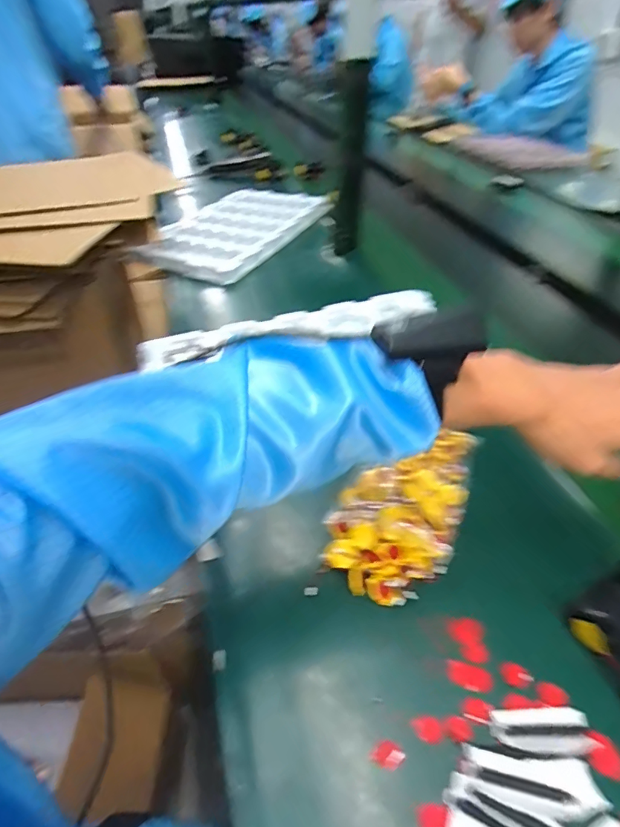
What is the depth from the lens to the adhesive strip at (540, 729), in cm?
31.1
